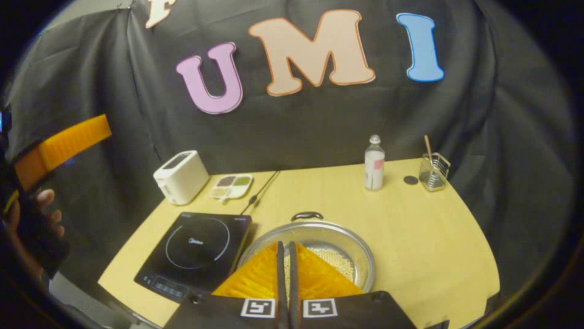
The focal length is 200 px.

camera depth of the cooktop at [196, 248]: 40.8 centimetres
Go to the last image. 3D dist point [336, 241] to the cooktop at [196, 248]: 34.2 centimetres
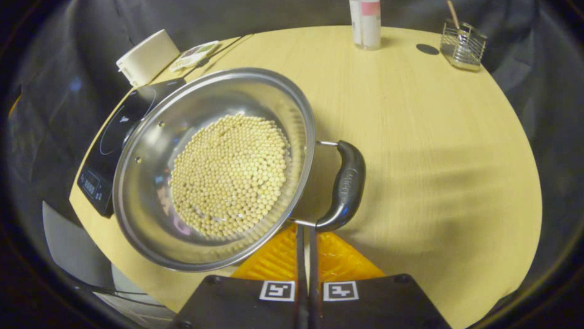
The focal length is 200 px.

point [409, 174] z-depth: 19.6 centimetres
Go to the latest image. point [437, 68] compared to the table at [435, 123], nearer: The table at [435, 123]
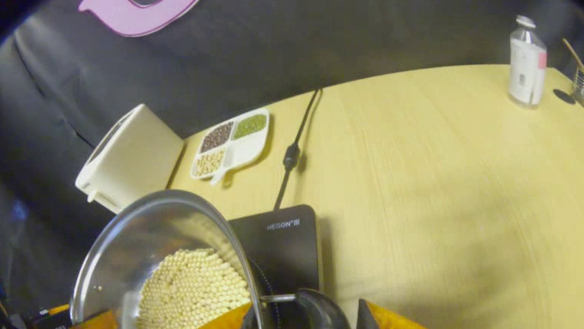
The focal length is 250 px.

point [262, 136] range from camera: 39.4 centimetres
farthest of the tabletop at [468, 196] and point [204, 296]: The tabletop at [468, 196]
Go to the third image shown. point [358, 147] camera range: 32.7 centimetres
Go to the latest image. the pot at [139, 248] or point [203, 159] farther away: Point [203, 159]
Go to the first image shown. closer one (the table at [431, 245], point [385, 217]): The table at [431, 245]
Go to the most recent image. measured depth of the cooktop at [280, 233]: 20.9 centimetres
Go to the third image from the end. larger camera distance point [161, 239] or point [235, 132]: Point [235, 132]
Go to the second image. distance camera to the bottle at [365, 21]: 26.7 centimetres
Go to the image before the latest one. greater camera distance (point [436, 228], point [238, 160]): Point [238, 160]
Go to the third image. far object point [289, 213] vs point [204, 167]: Point [204, 167]
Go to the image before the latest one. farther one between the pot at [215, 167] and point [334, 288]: The pot at [215, 167]
